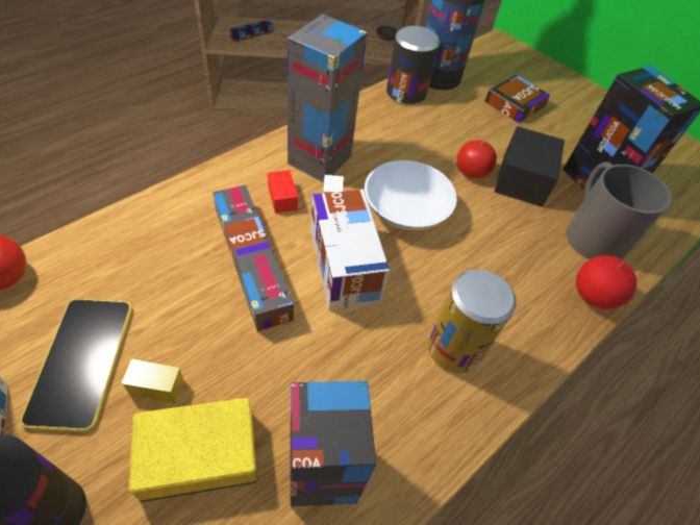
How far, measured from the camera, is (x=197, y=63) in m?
2.511

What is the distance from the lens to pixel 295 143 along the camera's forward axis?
0.740m

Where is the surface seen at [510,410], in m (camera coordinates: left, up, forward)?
(-0.181, -0.167, 0.574)

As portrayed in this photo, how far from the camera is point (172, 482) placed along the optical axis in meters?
0.454

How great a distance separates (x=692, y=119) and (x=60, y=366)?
840 millimetres

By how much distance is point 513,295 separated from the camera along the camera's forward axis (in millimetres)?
520

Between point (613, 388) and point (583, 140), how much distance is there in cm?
115.3

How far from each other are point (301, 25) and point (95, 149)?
3.427 feet

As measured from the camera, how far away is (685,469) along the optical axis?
1.509 metres

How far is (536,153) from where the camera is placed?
2.498ft

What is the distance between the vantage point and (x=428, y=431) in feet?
1.804

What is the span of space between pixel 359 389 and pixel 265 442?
0.161m

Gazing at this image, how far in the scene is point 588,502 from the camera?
1.423 meters

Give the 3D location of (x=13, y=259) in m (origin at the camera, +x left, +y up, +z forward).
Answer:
(0.393, 0.003, 0.574)

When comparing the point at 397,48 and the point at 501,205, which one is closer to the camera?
the point at 501,205

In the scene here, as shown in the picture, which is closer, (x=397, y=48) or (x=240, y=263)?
(x=240, y=263)

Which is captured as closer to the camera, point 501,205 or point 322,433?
point 322,433
